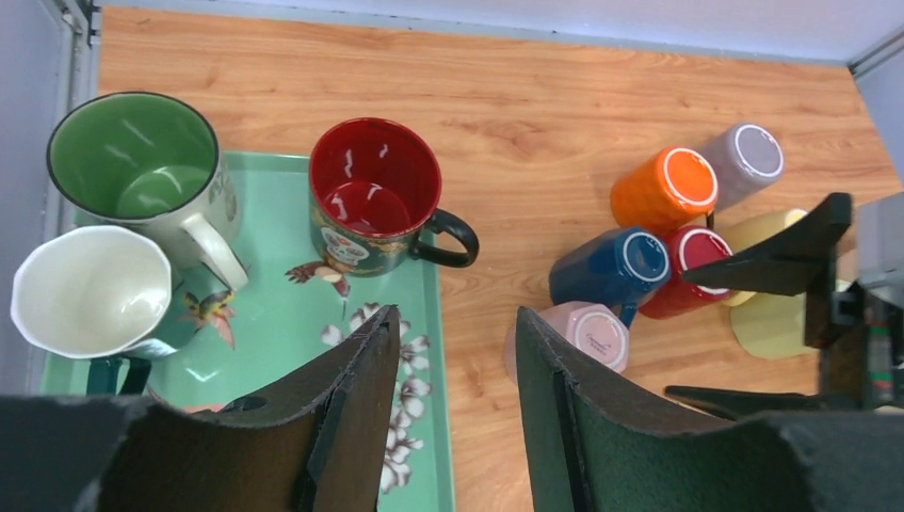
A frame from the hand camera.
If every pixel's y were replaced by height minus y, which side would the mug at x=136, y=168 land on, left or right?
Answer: left
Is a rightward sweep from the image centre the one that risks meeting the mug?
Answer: no
